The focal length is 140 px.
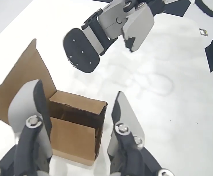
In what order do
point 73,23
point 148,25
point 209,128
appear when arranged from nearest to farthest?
point 148,25, point 209,128, point 73,23

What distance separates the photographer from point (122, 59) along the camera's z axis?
375 millimetres

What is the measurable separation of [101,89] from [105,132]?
9.7 centimetres

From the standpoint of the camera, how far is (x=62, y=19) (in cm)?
43.8

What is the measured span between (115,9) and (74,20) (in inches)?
12.25

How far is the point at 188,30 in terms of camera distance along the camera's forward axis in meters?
0.489

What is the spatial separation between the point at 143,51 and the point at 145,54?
0.039ft

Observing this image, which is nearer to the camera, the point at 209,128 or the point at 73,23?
the point at 209,128

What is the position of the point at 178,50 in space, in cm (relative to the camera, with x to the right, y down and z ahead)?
(19.6, -10.2, 42.2)

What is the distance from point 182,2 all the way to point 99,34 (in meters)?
1.039

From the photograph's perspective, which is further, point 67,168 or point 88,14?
point 88,14

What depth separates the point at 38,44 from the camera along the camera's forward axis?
1.190 ft

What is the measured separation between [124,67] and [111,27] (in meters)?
0.170

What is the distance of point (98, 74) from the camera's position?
337 millimetres

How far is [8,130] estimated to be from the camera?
0.229m

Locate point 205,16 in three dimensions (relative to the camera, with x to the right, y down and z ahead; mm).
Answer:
(1323, -955, 2046)

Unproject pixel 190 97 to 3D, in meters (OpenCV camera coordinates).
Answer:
(0.184, 0.023, 0.336)

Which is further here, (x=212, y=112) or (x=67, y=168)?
(x=212, y=112)

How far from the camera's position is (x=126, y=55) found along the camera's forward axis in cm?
38.6

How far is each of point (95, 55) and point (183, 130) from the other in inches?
8.98

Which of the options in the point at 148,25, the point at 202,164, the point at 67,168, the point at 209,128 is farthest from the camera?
the point at 209,128

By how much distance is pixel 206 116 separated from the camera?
0.315 meters

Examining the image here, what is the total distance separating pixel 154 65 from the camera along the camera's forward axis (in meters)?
0.378
